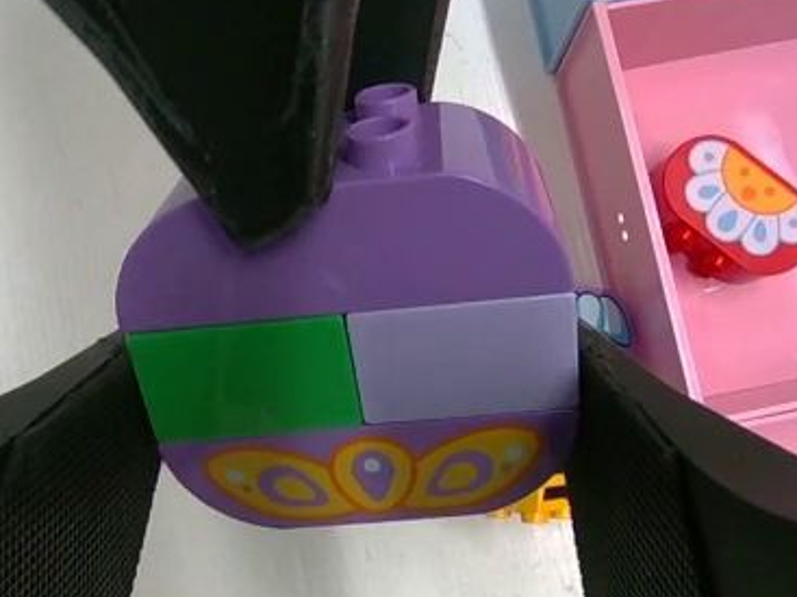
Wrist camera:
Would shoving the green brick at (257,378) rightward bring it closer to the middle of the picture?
Yes

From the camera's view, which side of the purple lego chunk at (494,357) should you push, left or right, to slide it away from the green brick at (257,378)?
Left

